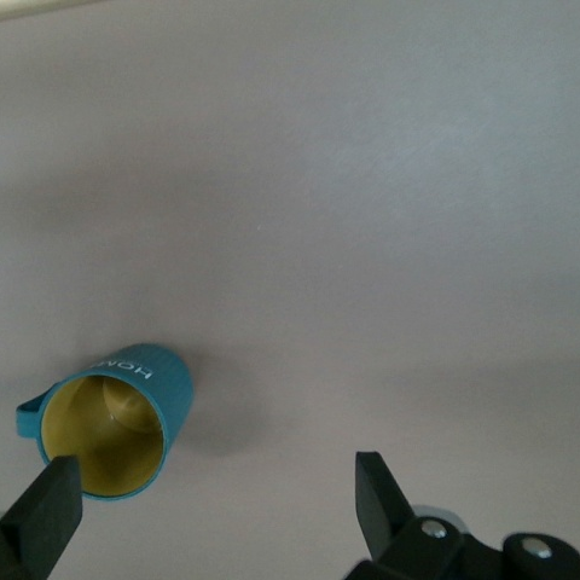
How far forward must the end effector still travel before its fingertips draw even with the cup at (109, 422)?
0.190 m.

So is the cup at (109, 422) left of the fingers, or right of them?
Left.

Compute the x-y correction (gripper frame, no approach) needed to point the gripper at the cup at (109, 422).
0.095 m left, 0.063 m down.

